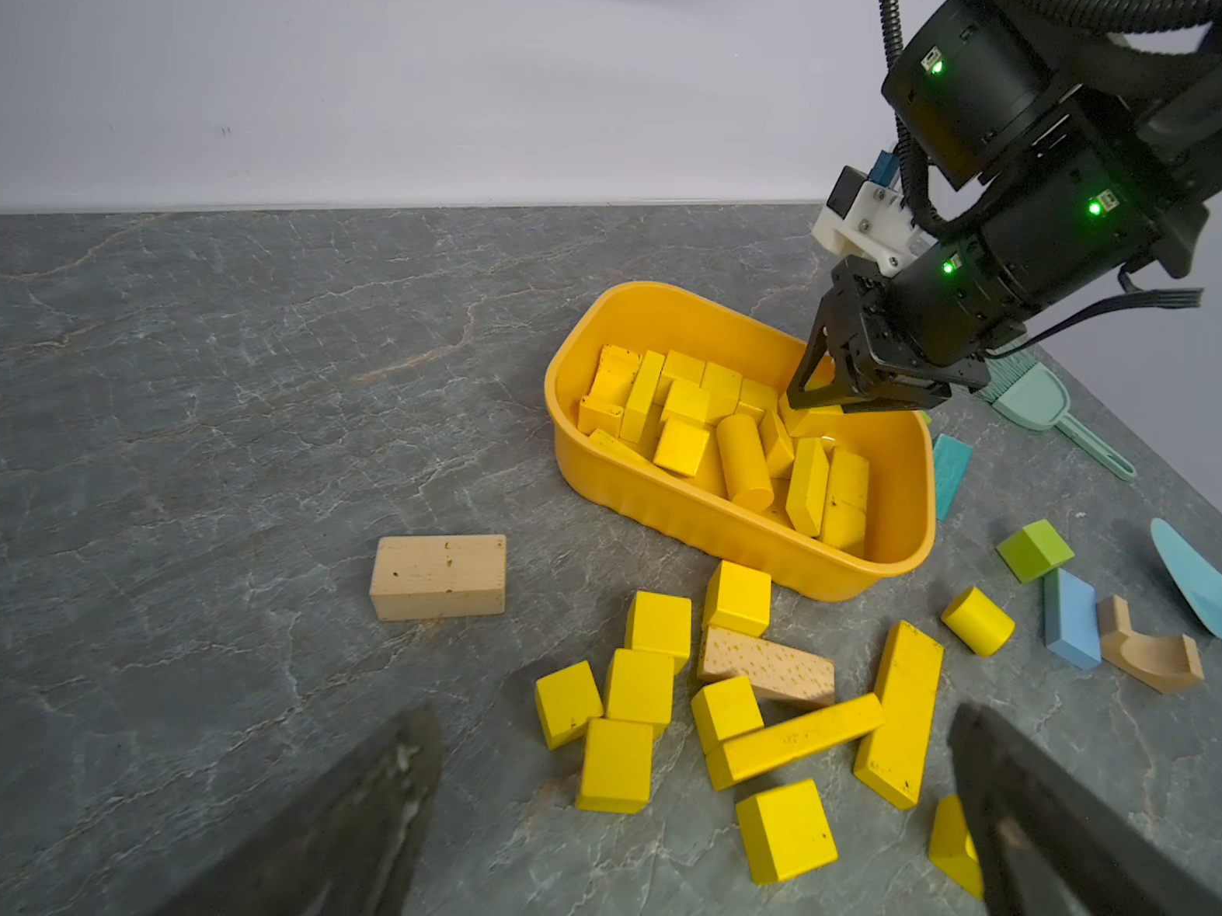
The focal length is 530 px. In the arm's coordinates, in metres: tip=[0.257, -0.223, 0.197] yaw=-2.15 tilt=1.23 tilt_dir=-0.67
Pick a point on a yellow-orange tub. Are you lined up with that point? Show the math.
Yellow-orange tub: at (697, 517)
Where the gripper would land if it went straight down: (569, 868)
Error right in the picture: about 0.045 m
Error up in the picture: about 0.144 m
Picture right, in the arm's axes = (cos(yaw), sin(yaw)) = (cos(-2.15), sin(-2.15)) = (-0.547, -0.837)
Picture up, in the arm's axes = (-sin(yaw), cos(yaw)) = (0.837, -0.547)
Move = error right * picture right + error up * picture up = 0.045 * (-0.547, -0.837) + 0.144 * (0.837, -0.547) = (0.096, -0.116) m
Target = tip + move = (0.257, -0.223) + (0.096, -0.116) = (0.353, -0.339) m
Distance to move = sqrt(0.096^2 + (-0.116)^2) = 0.151 m
Lined up (within 0.02 m)? 0.151 >= 0.02, so no
